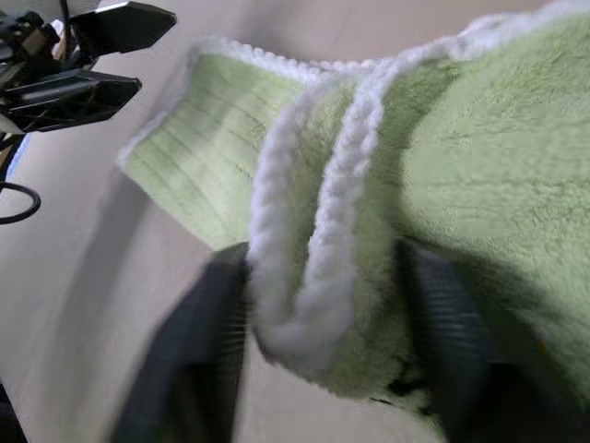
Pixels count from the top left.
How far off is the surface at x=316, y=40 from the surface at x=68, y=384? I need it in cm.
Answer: about 26.1 cm
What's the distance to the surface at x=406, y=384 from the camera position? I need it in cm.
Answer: about 8.4 cm
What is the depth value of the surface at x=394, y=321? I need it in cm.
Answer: about 8.7 cm
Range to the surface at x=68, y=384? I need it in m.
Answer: about 0.231 m
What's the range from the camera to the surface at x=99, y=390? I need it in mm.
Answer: about 210 mm
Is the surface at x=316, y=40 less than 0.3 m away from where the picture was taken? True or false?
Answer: true
